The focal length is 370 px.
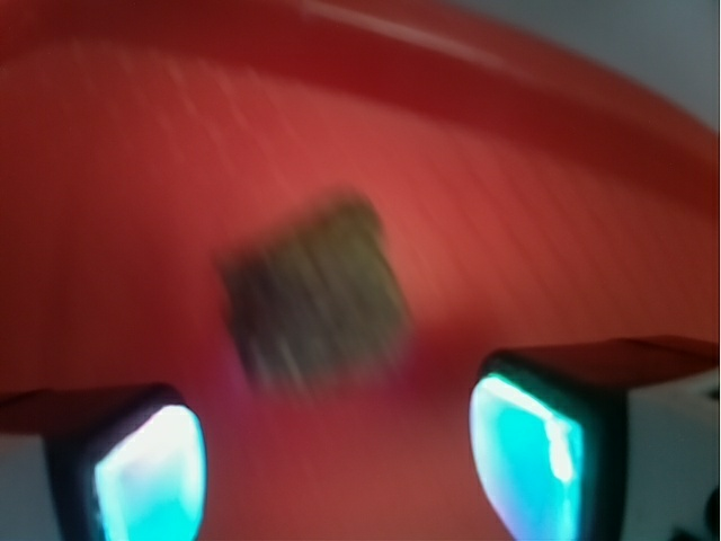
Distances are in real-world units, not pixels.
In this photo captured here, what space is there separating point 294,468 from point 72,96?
3.88 inches

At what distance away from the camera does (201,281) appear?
82mm

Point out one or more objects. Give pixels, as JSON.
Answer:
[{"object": "red tray", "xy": [540, 225]}, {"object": "rock", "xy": [316, 295]}]

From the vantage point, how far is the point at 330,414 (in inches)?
3.36

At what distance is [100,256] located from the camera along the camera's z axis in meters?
0.079

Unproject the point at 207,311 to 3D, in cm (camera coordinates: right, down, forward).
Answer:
(-3.0, 0.8, 8.2)

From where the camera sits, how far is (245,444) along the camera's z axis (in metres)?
0.082

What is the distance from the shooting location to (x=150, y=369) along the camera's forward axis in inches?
3.13

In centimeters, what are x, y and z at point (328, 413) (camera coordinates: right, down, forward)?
(-0.3, 3.2, 8.5)

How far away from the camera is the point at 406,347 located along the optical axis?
89mm

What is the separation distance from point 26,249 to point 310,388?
0.070 m

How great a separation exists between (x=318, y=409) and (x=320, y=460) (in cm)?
1.2

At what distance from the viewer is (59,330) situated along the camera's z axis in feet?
0.251

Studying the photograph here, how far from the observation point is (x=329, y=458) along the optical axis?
0.279 ft

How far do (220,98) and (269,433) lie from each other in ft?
0.253
